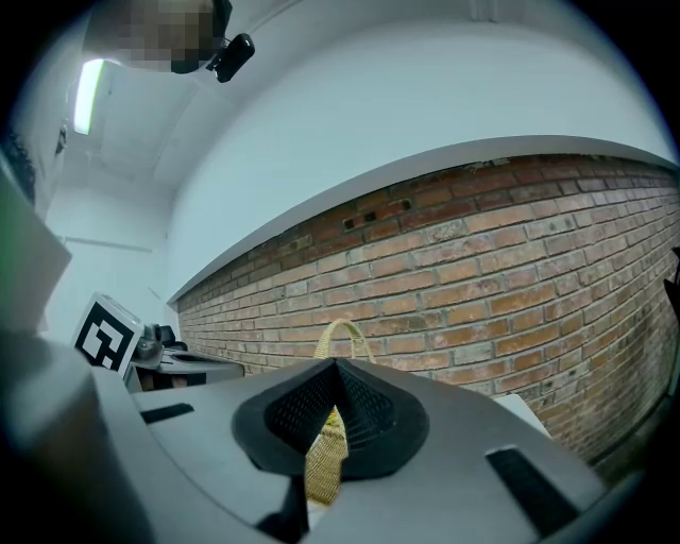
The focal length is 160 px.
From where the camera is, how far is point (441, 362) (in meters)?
0.377

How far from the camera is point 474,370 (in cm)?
33.2

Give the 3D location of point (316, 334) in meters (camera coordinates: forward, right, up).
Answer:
(0.562, -0.076, -0.196)

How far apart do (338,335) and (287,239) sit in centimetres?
43.5

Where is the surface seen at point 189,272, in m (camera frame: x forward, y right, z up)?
(0.882, -1.016, 0.051)

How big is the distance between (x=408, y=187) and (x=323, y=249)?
1.163 feet

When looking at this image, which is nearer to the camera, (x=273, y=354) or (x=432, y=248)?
(x=432, y=248)

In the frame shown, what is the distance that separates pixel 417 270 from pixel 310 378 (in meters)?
0.435

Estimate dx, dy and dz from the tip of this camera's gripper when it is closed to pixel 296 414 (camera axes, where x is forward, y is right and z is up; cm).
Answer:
(-3.9, -1.4, -1.7)

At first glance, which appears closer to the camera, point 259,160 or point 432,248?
point 432,248

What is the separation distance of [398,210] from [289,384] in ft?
1.706

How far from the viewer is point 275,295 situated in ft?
2.180

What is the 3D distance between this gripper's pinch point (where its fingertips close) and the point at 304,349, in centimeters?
53.2

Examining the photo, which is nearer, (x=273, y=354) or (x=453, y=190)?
(x=453, y=190)

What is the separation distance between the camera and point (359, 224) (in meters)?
0.516

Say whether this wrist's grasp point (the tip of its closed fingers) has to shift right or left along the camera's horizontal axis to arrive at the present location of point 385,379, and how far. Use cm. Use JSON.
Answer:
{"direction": "right", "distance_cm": 3.3}

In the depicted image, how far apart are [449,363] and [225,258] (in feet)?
3.307

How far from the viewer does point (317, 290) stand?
1.878ft

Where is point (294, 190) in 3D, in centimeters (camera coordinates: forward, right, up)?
(46.0, -13.3, 28.1)

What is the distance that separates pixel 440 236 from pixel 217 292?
4.004 ft

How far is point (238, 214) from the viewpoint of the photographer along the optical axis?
1.976 feet

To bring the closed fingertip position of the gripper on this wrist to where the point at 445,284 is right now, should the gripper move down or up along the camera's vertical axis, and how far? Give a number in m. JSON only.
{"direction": "up", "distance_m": 0.041}

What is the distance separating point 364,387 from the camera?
76 millimetres

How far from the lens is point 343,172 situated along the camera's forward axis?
389mm

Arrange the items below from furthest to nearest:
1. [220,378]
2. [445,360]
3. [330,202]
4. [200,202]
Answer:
[200,202]
[330,202]
[445,360]
[220,378]

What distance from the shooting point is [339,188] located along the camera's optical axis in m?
0.417

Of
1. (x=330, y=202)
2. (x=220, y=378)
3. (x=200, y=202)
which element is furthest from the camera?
(x=200, y=202)
